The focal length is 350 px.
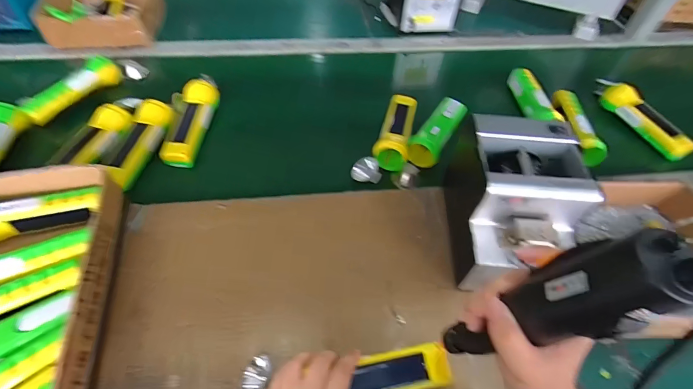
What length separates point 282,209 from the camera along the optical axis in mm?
556

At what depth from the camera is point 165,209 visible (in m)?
0.483

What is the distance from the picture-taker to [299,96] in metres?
0.570

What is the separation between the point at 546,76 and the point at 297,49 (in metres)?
0.688

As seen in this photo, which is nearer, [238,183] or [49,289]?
[49,289]

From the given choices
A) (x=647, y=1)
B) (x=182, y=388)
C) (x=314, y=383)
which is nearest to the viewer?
(x=314, y=383)

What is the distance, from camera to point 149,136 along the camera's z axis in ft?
1.846

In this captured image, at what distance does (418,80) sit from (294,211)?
568 millimetres

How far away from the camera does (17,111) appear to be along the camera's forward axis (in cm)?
56.8

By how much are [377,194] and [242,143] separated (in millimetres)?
238

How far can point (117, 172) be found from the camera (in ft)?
1.677

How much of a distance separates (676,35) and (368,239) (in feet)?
3.170

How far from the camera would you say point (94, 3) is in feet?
2.642

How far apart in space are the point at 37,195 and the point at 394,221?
474mm

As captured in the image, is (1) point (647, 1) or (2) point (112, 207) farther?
(1) point (647, 1)

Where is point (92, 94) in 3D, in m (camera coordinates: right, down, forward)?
(-0.480, -0.189, 0.663)

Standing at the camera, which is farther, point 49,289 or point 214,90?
point 214,90

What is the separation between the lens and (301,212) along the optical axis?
559 mm

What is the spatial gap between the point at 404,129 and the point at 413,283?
258 millimetres

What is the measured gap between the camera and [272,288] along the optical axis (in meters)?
0.523

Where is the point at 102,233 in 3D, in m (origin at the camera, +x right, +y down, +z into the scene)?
(-0.288, 0.046, 0.414)

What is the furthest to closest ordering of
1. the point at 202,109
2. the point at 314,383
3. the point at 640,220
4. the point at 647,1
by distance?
the point at 647,1 → the point at 202,109 → the point at 640,220 → the point at 314,383

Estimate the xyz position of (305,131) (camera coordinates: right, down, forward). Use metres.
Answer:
(-0.067, -0.103, 0.573)
